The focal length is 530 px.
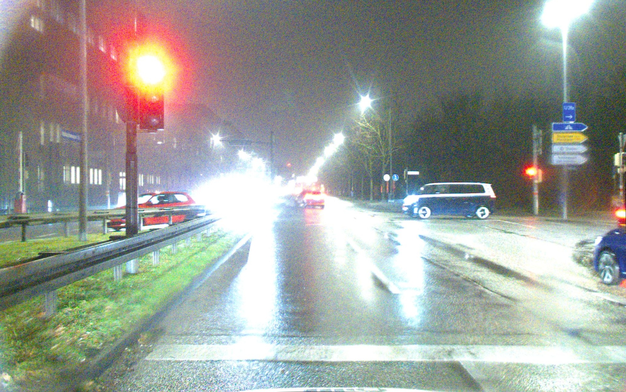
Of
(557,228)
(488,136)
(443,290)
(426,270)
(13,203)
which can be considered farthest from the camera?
(488,136)

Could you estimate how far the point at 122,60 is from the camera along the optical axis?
8.60m

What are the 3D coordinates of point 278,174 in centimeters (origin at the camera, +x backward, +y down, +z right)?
(-4217, -136, -320)

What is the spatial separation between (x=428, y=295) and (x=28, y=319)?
17.4ft

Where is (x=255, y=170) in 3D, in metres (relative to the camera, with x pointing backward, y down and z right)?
(-42.00, -1.71, -5.00)

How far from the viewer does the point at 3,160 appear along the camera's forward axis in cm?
3633

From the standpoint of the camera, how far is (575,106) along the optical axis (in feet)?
85.2

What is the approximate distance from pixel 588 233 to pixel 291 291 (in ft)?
49.8

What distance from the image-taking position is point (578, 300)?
7.66 meters

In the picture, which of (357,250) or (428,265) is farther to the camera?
(357,250)

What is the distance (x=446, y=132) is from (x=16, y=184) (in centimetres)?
4939

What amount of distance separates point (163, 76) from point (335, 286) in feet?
14.2

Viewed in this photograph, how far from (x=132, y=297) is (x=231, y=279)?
2.95 meters

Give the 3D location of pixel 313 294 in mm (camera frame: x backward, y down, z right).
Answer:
(-8107, 1489, -72)

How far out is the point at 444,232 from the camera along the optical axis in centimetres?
1920

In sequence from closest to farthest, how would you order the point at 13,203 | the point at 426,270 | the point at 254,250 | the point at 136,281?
the point at 136,281
the point at 426,270
the point at 254,250
the point at 13,203

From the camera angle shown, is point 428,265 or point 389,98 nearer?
point 428,265

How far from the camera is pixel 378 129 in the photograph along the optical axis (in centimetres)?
5849

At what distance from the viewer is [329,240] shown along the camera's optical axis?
17100 mm

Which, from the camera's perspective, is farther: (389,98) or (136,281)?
(389,98)

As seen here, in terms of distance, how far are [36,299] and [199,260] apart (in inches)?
232

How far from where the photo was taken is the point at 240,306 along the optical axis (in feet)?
23.3

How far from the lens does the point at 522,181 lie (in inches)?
2053
